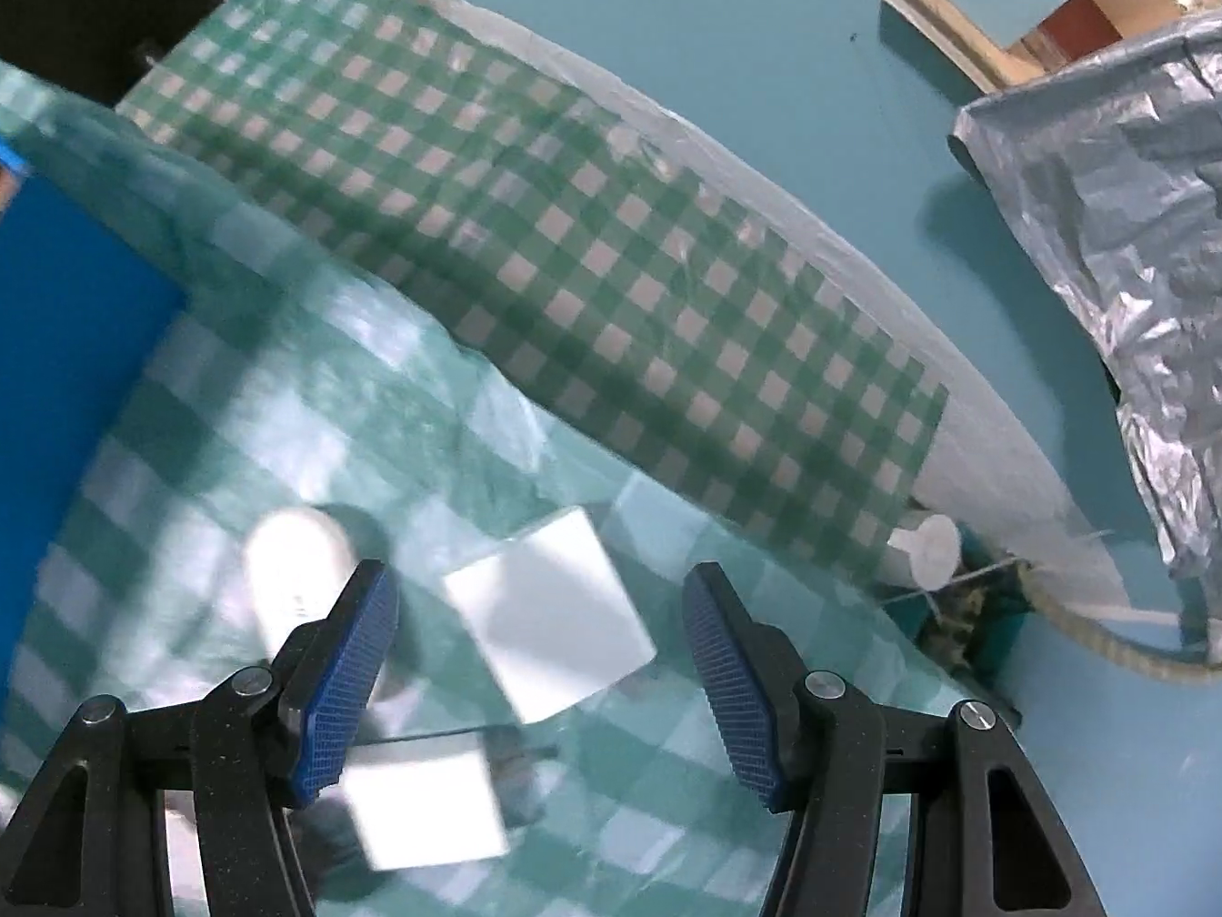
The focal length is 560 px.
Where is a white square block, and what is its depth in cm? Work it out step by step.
Position in the image: (551, 611)
Edges: (480, 653), (621, 579)
Size in pixels = sqrt((621 - 480)^2 + (653 - 579)^2) = 159 px
Physical size ≈ 5.0 cm
Depth = focal length * physical size / size in pixels = 560 * 5.0 / 159 = 17.6 cm
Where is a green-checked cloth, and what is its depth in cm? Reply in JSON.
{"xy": [565, 226], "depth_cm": 55.2}
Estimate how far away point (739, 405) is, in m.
0.572
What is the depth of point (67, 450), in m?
0.159
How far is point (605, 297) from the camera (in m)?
0.561
